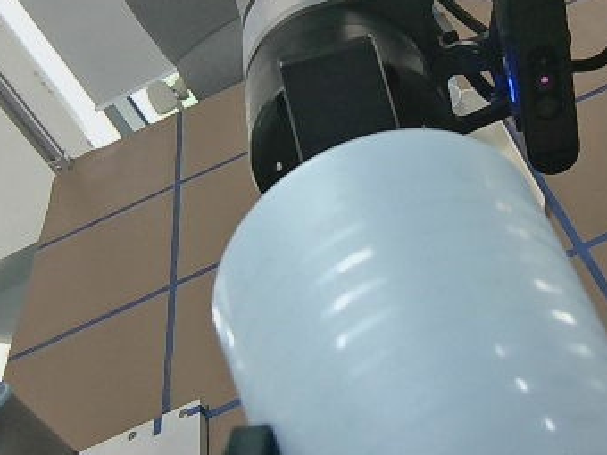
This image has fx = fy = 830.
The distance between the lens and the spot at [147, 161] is 1.40m.
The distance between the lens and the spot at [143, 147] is 1.44m.
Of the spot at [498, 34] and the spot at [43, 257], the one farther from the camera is the spot at [43, 257].
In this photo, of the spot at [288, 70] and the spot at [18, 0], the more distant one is the spot at [18, 0].
